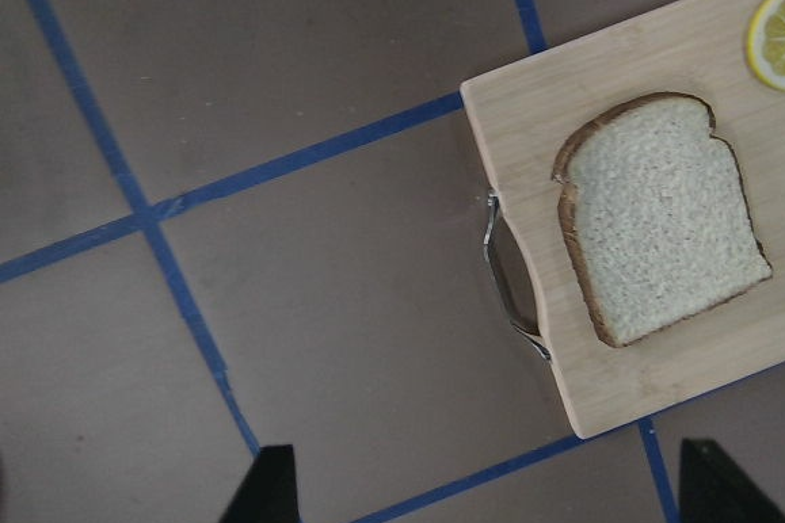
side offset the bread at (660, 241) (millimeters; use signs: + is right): +117
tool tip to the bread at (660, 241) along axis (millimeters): 205
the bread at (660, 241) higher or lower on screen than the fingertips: higher
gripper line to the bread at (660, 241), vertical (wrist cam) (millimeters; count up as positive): +31
